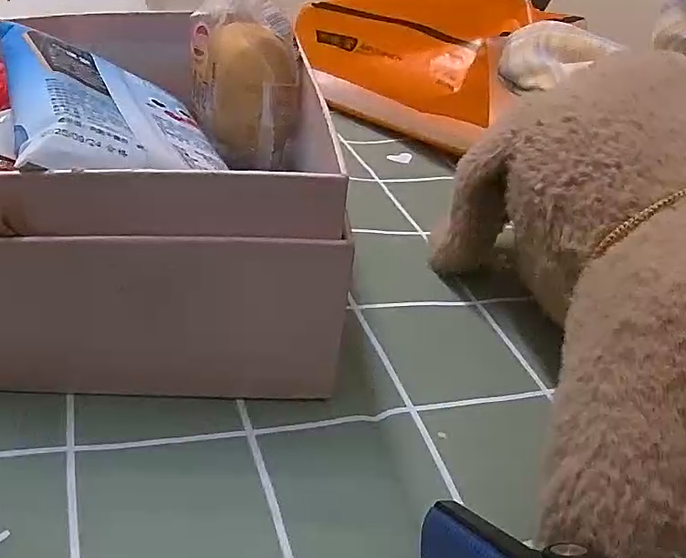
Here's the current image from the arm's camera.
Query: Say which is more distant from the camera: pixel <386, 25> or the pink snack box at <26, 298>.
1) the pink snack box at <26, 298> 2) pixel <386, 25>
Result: 2
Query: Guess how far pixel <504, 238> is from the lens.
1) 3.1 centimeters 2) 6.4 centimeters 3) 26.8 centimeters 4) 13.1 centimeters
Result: 3
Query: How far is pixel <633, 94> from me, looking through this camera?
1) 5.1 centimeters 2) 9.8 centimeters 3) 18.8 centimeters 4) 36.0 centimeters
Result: 3
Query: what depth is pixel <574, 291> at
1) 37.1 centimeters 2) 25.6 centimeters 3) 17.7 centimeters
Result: 3
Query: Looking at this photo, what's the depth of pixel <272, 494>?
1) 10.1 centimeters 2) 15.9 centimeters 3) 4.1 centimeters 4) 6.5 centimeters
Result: 2
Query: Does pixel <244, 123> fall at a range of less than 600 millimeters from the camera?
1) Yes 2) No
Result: 1
